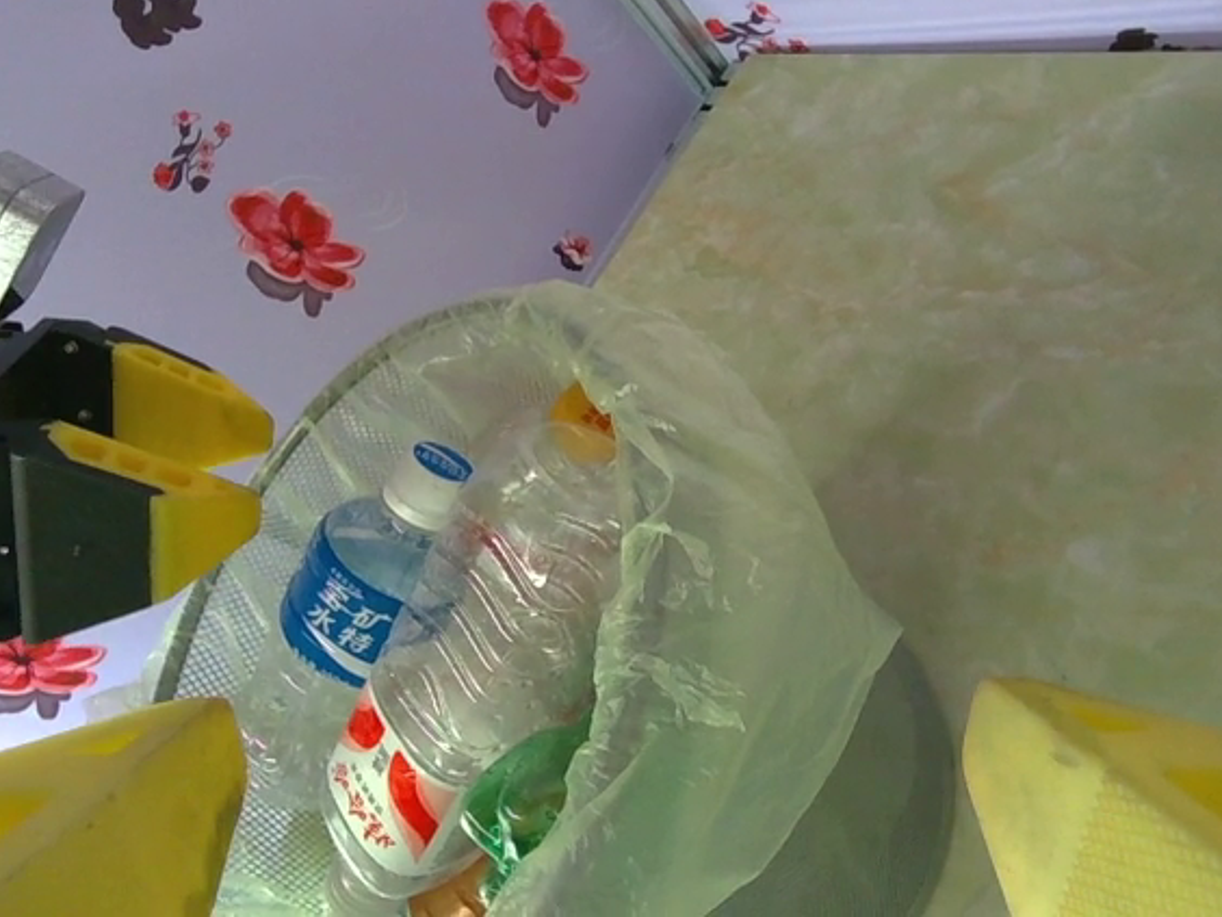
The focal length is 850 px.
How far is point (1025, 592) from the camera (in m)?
0.420
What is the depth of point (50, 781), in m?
0.072
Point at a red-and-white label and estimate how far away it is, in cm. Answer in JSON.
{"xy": [399, 809], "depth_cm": 27.6}
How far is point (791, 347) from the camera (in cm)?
59.3
